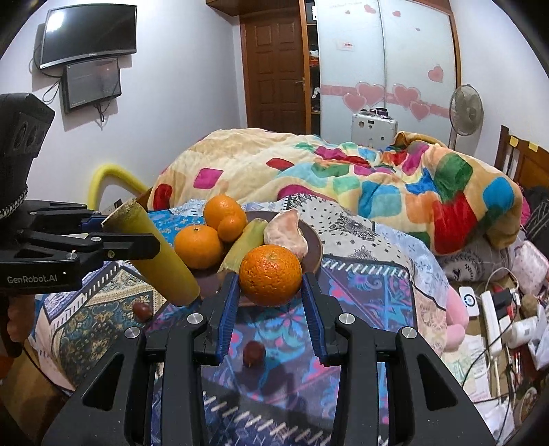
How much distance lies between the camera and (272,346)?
0.175 metres

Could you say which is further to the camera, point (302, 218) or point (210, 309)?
point (302, 218)

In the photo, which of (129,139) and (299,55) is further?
(299,55)

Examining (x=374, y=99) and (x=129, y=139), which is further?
(x=374, y=99)

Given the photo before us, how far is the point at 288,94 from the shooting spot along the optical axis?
7.198 ft

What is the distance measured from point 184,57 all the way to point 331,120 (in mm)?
1503

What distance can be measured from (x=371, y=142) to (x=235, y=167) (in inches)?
49.78

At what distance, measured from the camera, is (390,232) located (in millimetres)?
422

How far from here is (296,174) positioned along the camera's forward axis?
1.718ft

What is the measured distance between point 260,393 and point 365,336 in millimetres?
128

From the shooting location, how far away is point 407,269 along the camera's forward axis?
9.46 inches

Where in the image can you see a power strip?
[491, 323]

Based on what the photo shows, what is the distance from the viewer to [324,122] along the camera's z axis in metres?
1.783

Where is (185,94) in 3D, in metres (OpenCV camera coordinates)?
(-0.743, -1.195, 1.531)

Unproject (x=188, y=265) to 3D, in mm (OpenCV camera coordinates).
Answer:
(-96, 46, 241)

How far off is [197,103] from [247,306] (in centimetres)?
210.4

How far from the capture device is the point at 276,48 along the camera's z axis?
1877mm

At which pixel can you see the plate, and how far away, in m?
(314, 240), 0.273 m

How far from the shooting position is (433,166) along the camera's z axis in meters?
0.511
